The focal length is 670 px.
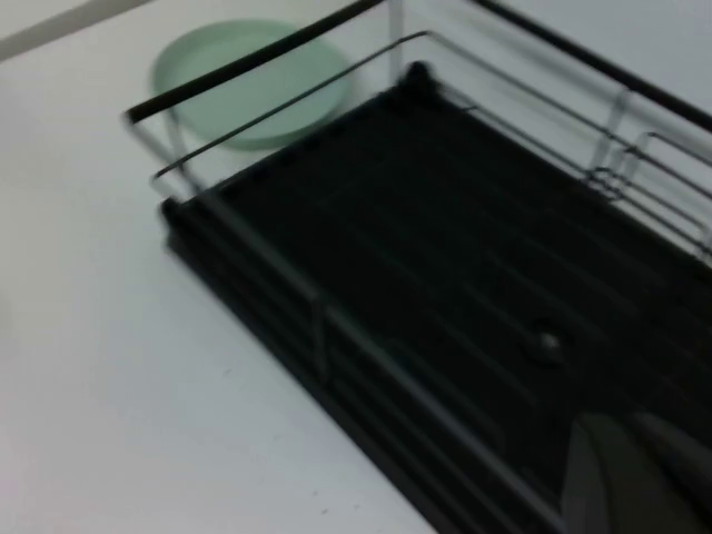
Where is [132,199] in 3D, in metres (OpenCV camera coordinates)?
(-0.170, -0.060, 0.535)

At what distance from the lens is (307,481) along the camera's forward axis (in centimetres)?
41.7

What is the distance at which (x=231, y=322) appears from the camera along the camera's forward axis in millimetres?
479

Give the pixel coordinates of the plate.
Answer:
[250,78]

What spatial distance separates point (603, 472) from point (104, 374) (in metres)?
0.41

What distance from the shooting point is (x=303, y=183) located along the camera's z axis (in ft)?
1.76

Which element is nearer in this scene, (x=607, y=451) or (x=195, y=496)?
(x=607, y=451)

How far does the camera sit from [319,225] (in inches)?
20.24

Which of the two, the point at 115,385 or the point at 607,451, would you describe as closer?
the point at 607,451

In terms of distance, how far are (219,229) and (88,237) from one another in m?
0.11

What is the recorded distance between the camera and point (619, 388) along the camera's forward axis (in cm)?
44.3

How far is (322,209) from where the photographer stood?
1.714 feet

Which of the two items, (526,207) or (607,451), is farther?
(526,207)

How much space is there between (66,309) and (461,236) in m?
0.29

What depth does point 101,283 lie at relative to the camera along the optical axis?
1.617 feet

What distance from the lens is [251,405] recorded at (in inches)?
17.47

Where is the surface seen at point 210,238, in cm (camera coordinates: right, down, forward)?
(-9.6, -2.6, 47.5)

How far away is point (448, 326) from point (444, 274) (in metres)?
0.04
